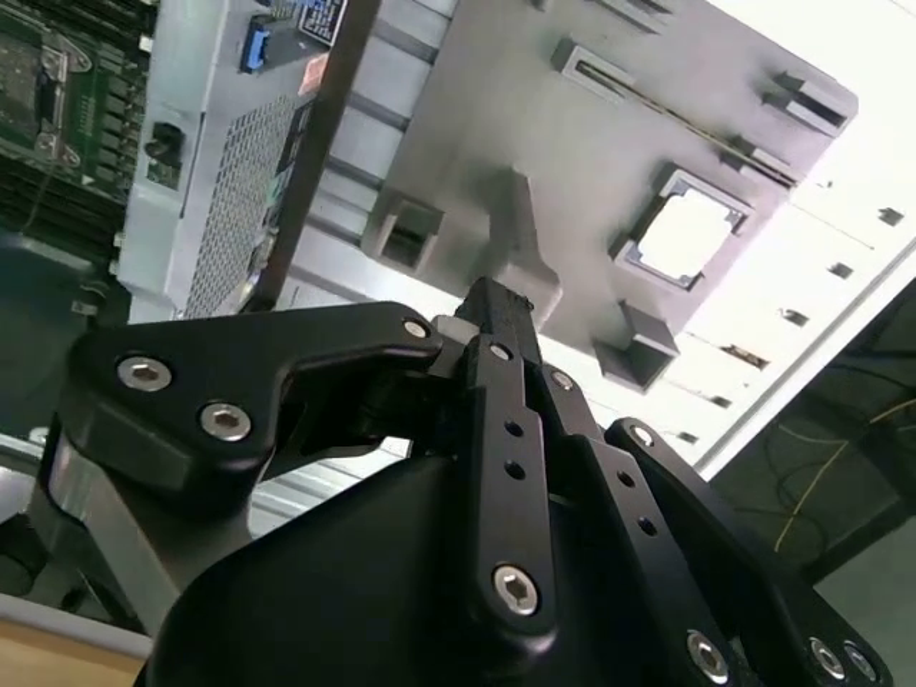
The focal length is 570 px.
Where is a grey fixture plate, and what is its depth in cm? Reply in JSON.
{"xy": [497, 108], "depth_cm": 31.3}
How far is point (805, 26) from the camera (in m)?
0.291
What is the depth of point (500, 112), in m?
0.314
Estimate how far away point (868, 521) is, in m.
1.613
